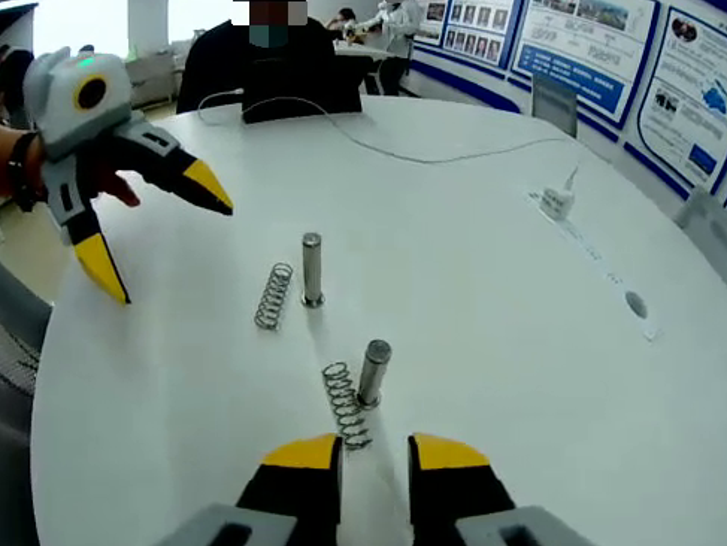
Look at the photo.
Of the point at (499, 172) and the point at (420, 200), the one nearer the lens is the point at (420, 200).
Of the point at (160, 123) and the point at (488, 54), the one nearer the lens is the point at (160, 123).
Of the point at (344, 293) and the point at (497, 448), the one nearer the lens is the point at (497, 448).
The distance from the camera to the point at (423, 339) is 21.1 cm.
